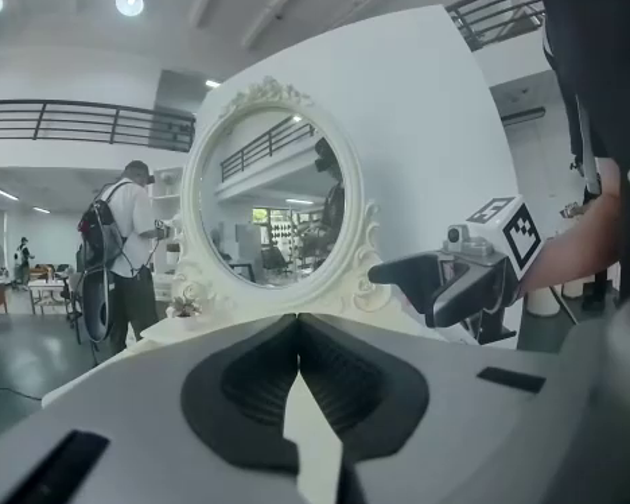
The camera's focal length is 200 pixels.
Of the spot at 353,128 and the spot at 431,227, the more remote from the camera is the spot at 353,128.
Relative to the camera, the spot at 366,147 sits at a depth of 33 inches.
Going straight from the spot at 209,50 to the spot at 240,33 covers 38 inches.
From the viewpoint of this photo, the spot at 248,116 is 22 inches away.
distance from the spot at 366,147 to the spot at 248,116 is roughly 21 inches
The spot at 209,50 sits 113 inches from the camera.
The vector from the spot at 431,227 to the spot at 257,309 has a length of 26 inches.
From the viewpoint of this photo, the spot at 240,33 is 118 inches away.
